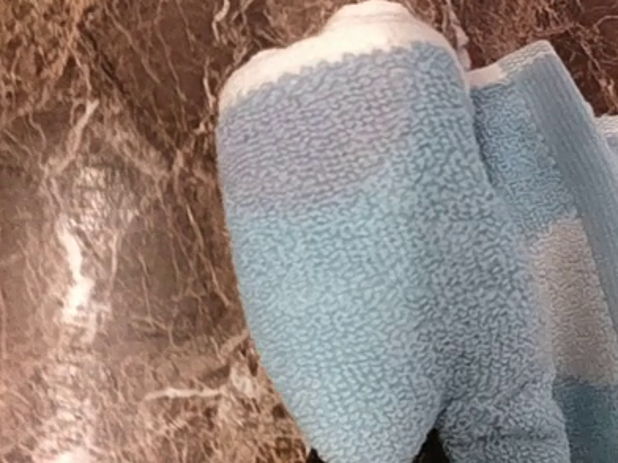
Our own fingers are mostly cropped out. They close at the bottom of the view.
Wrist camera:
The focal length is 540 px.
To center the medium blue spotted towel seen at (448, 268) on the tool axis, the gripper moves 0.01 meters right and 0.04 meters up.
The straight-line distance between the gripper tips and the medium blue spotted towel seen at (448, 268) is 0.04 meters.
